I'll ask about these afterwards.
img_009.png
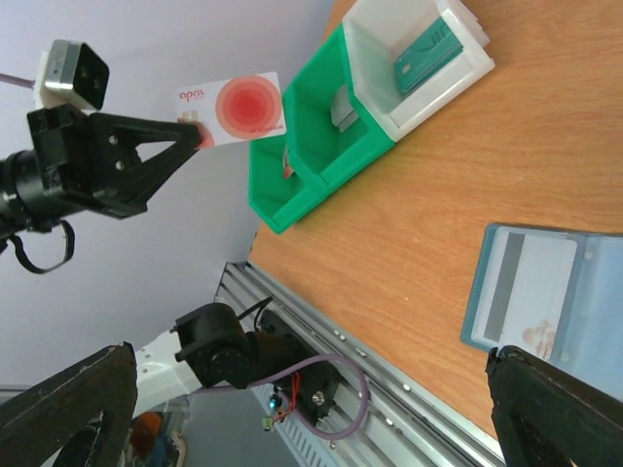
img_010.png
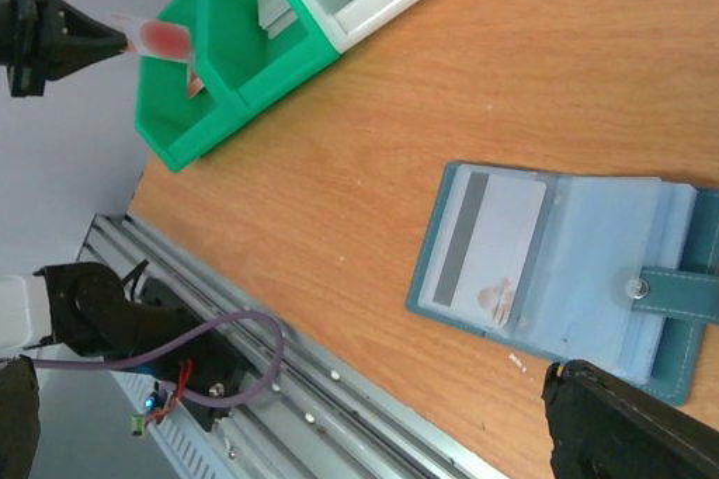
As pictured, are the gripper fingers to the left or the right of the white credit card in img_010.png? left
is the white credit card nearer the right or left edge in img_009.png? right
